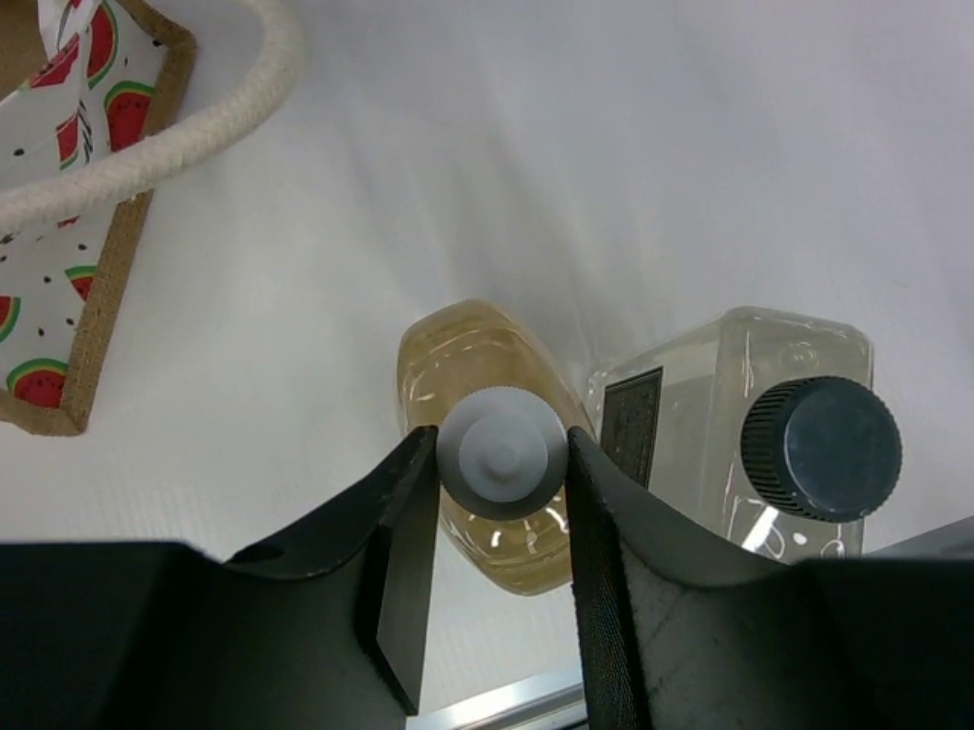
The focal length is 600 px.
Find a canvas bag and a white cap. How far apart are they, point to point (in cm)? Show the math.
Canvas bag: at (107, 92), depth ≈ 28.9 cm
White cap: at (502, 444), depth ≈ 13.2 cm
Offset in the image plane ≈ 24.5 cm
Depth offset = 28.9 - 13.2 = 15.7 cm
Total distance = √(offset in the image plane² + depth offset²) = √(24.5² + 15.7²) = 29.1 cm
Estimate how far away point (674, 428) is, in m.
0.184
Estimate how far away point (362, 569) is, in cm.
7.1
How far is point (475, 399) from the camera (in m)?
0.138
